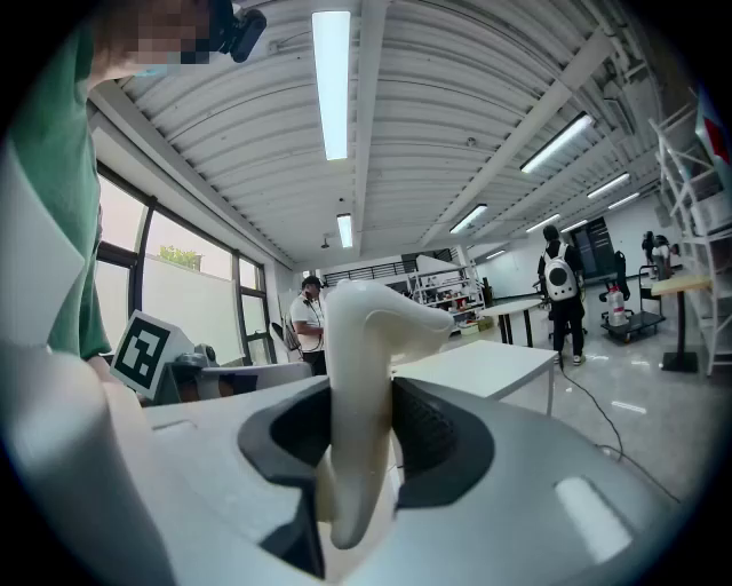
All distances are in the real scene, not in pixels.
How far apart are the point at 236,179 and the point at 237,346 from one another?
7.636 feet

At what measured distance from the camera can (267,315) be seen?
323.2 centimetres

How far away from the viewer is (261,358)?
9.294 ft

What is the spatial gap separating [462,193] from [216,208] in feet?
12.418

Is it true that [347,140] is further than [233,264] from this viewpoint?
No

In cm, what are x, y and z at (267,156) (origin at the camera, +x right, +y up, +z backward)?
(-105.5, 140.2, -136.1)

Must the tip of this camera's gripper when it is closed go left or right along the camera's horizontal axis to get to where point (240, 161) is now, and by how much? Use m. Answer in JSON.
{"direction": "left", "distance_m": 1.332}

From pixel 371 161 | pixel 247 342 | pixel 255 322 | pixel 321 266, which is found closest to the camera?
pixel 371 161

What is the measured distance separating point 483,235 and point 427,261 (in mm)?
1853

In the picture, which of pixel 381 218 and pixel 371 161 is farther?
pixel 381 218

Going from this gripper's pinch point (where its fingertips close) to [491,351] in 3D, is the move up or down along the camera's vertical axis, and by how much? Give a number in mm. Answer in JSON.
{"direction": "down", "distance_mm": 301}

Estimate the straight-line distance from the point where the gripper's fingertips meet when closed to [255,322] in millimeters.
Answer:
3501

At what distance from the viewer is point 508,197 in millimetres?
2853

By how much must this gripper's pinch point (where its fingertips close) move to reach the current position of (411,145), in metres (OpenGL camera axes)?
(0.504, 1.744, -1.518)

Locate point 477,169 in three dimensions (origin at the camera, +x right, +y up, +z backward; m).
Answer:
(1.686, 1.875, -2.072)

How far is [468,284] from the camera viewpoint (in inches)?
174.51

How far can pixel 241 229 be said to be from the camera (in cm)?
217.4

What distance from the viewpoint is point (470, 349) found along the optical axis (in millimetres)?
987

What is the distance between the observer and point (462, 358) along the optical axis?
2.910ft

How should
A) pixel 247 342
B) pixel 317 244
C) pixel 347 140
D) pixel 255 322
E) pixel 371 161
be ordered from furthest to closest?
pixel 317 244, pixel 255 322, pixel 247 342, pixel 371 161, pixel 347 140

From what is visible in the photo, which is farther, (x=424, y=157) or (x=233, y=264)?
(x=233, y=264)

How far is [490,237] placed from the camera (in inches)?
171.25

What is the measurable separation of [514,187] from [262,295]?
5.529m

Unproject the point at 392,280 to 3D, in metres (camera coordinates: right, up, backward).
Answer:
(0.792, 0.325, -5.537)

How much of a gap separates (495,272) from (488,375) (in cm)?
573.5

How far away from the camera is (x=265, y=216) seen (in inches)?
92.98

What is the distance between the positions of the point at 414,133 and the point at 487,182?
1.532 m
